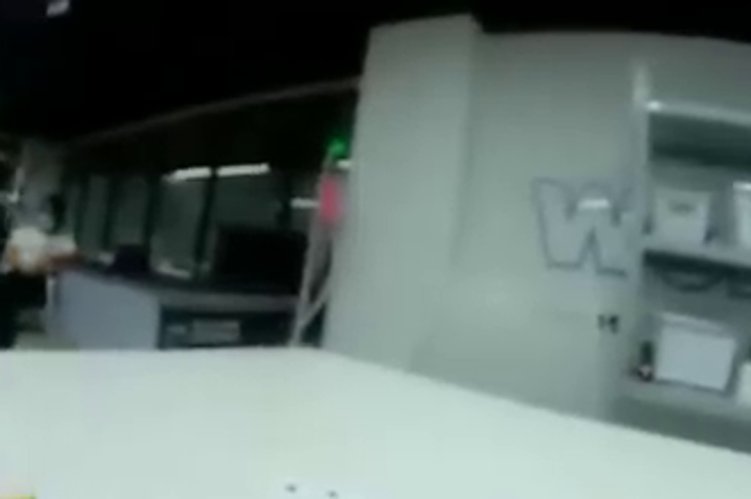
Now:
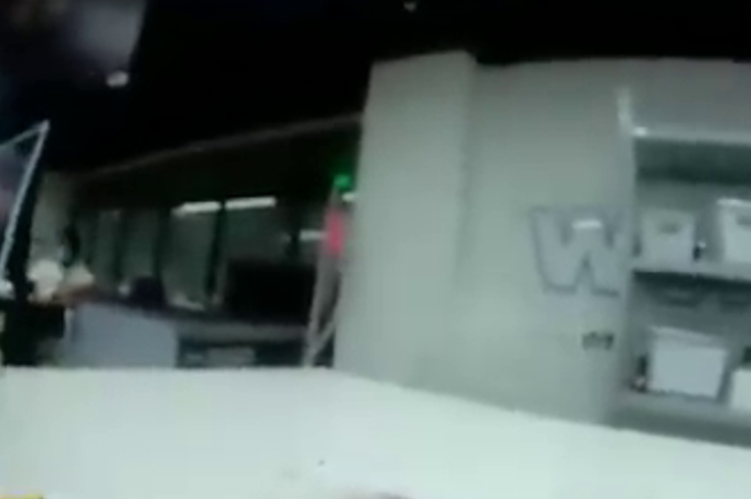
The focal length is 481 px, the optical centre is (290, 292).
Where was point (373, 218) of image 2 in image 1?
[368, 187]
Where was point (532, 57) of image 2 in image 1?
[540, 26]
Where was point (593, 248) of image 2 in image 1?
[600, 225]
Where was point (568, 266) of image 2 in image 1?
[573, 242]
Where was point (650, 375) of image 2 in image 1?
[655, 363]
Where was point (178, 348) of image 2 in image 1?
[159, 319]
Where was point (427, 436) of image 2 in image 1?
[428, 442]
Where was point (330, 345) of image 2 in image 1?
[321, 318]
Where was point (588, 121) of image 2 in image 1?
[599, 93]
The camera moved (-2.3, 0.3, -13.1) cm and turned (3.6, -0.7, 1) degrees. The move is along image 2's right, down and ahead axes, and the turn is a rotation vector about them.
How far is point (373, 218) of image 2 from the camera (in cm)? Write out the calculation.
In image 1: (368, 187)
Lens distortion: small
Without the rotation = (368, 187) rotated by (-3.6, 0.7, -1) degrees = (372, 217)
Parallax in x = 372 - 373 = -1 px, too small to triangulate
Estimated depth ≈ 291.3 cm
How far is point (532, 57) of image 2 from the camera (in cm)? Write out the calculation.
In image 1: (540, 26)
Lens distortion: too large to triangulate
Estimated depth ≈ 248.4 cm
